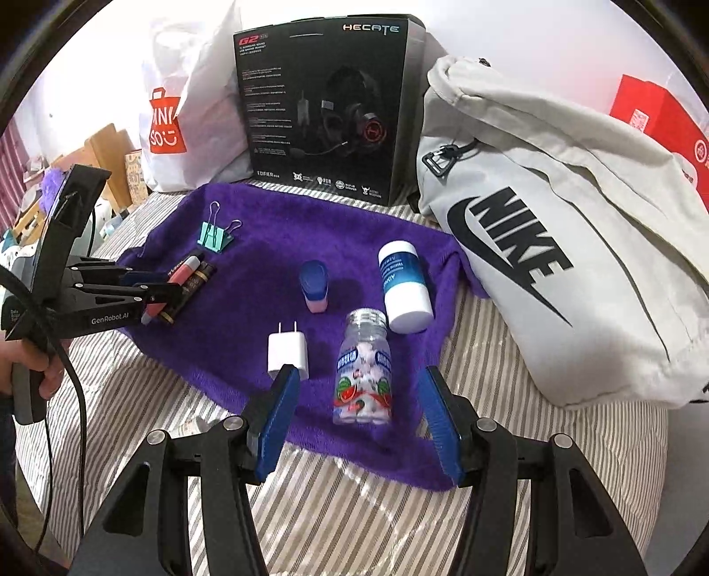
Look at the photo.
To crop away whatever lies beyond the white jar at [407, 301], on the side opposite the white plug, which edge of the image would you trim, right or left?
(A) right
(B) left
A
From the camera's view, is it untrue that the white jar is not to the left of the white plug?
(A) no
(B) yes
A
